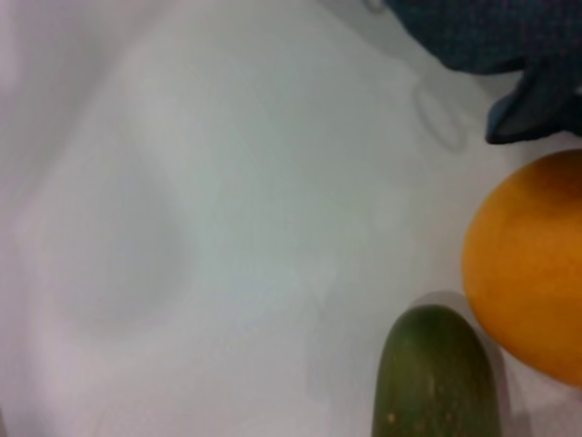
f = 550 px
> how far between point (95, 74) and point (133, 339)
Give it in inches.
roughly 5.3 in
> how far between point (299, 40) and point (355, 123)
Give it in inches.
roughly 1.9 in
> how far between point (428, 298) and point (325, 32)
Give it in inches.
roughly 4.9 in
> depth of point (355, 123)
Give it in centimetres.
Point (355, 123) sits about 23.6 cm away.
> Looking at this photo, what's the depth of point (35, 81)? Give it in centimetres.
Roughly 29.3 cm from the viewpoint.
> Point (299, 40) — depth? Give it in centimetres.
About 25.1 cm.
